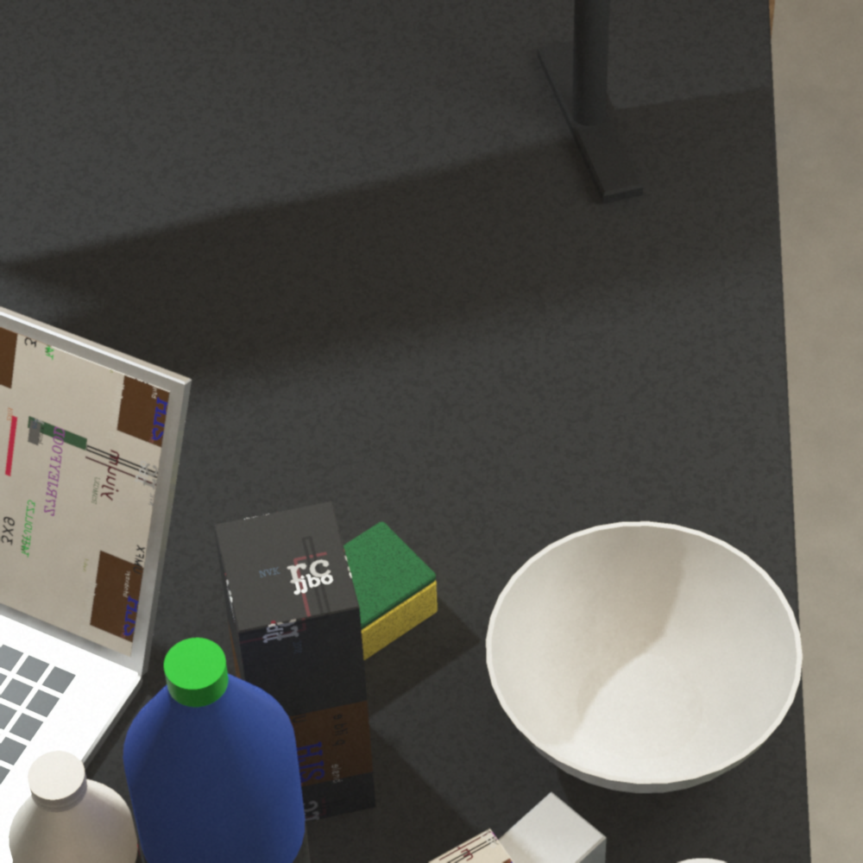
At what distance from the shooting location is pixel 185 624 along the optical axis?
169.4 cm

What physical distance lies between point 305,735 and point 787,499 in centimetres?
39.5

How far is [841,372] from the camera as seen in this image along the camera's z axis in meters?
2.923

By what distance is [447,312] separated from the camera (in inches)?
72.93

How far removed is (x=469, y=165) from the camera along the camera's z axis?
76.41 inches

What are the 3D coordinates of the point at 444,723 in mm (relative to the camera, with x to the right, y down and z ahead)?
(8, 179, 1643)

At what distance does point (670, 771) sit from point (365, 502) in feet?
0.928

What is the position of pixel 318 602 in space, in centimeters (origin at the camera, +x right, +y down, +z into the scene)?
(-6.1, 9.3, 144.5)

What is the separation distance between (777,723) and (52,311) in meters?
0.611

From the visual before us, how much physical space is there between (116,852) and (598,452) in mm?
490

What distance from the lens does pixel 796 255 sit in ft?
9.948

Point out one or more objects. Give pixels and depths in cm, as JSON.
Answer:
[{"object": "bowl", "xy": [644, 656], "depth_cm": 166.5}]

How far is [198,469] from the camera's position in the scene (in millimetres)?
1772

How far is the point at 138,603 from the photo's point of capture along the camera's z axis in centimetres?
163.7

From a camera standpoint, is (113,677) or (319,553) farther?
(113,677)

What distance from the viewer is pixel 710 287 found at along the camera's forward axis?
1.861 meters

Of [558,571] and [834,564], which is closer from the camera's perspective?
[558,571]

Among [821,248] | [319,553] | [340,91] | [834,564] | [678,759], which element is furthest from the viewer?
[821,248]
